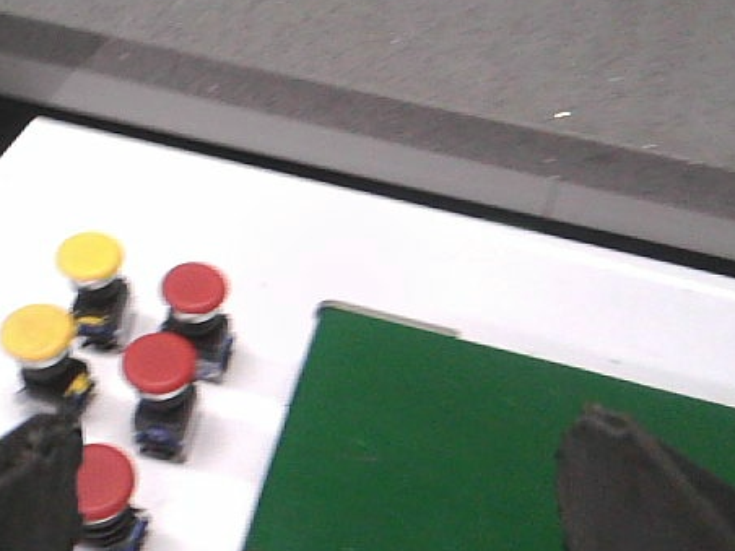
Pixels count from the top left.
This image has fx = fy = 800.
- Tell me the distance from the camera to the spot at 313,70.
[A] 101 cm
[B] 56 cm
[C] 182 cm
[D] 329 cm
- [B]
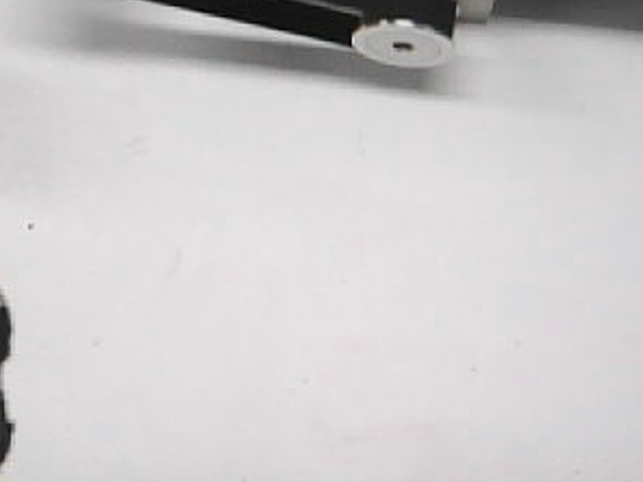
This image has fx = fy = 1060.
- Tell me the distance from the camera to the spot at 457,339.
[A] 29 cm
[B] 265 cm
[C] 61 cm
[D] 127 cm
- [A]
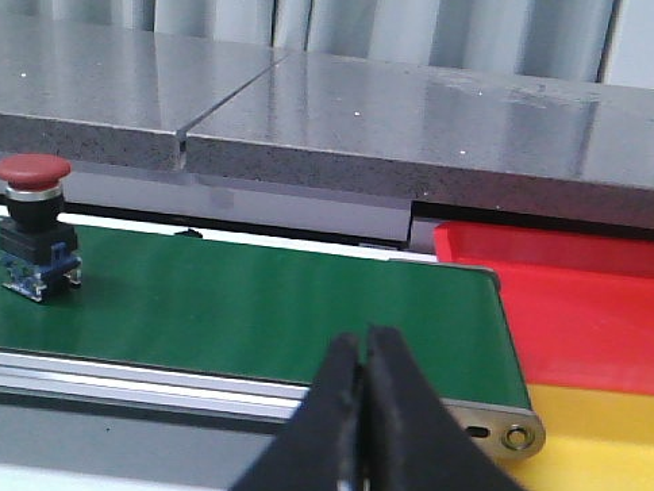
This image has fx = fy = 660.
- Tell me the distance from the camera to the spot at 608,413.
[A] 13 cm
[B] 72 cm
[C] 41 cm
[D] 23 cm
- [C]
